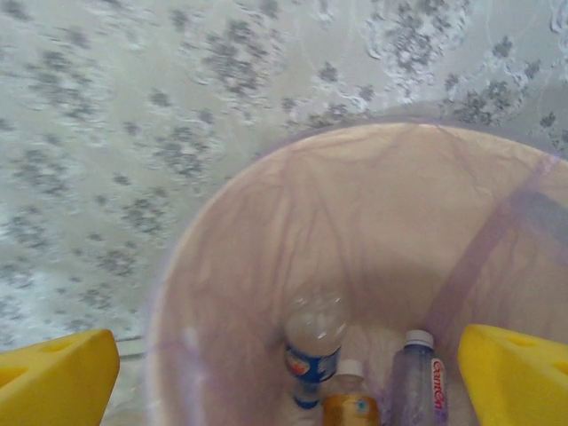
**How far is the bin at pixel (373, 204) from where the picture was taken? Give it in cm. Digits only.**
29.9

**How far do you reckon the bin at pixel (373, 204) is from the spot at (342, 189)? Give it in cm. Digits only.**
3.4

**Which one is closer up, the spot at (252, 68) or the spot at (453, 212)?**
spot at (252, 68)

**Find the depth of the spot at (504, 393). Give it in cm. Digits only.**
7.6

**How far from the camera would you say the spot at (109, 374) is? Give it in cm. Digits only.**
9.1

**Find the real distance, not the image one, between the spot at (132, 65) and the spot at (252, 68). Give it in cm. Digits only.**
7.6

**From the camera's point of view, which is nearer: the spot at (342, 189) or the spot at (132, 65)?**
spot at (132, 65)

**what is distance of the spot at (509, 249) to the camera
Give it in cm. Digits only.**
25.6

